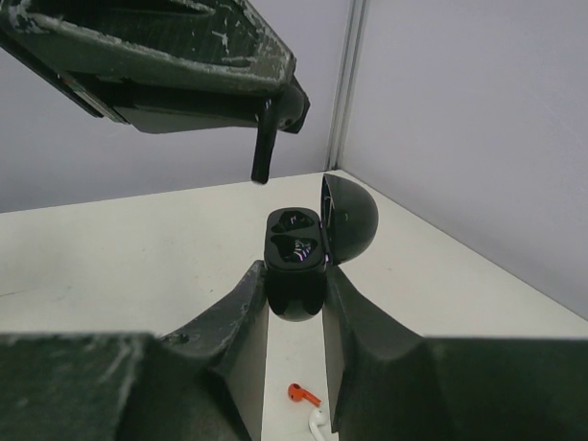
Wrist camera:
Q: What is the true 3D distance from the spot at pixel (111,154) to the spot at pixel (221,74)? Round it. Tell me briefly.
A: Straight line: 65cm.
Q: Quick one: depth of the spot at pixel (0,114)? Round it. Tell me briefly.
A: Around 57cm.
Q: From where this photo was taken, how far away is the spot at pixel (103,227)? Round it. Tell me briefly.
A: 56cm from the camera.
Q: If I'm looking through this camera, how far away is the spot at pixel (221,74)? Round it. Tell me briefly.
A: The spot at pixel (221,74) sits about 11cm away.
Q: How far is the spot at pixel (0,114) located from the spot at pixel (286,376)? Round it. Tell me briefly.
A: Approximately 58cm.
Q: How far away from the viewer does the spot at pixel (514,242) sit? Round it. Tell me briefly.
A: The camera is 59cm from the spot at pixel (514,242).
